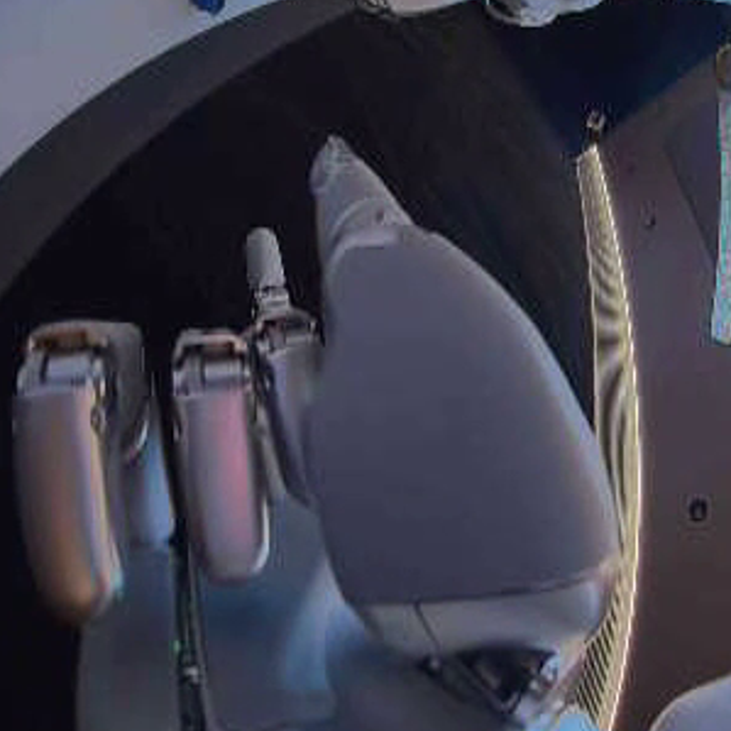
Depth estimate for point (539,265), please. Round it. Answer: 5 feet
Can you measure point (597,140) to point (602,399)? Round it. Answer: 7 feet
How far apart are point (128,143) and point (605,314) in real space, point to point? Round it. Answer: 8 feet
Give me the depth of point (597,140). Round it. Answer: 8 feet
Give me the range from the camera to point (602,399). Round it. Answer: 6 feet
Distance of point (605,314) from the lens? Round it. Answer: 6 feet
